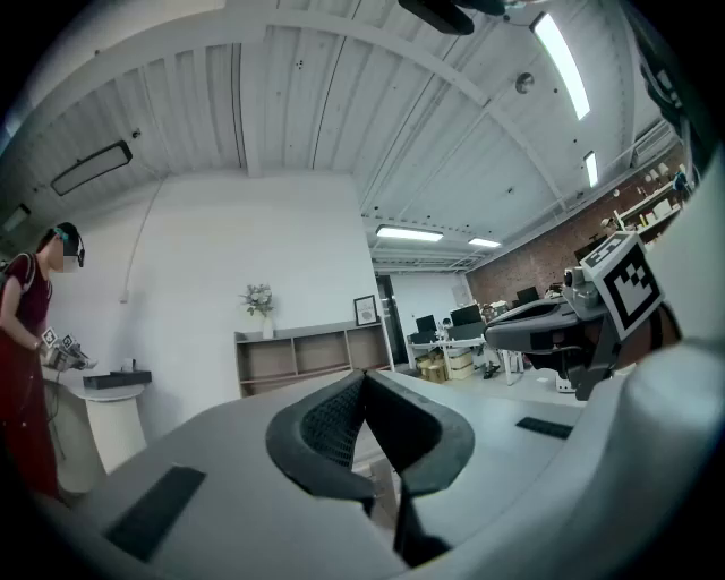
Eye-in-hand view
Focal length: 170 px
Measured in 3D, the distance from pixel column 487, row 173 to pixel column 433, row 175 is 0.95 meters.
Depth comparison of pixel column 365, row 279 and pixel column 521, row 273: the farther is pixel column 521, row 273.
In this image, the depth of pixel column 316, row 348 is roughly 1.07 meters.
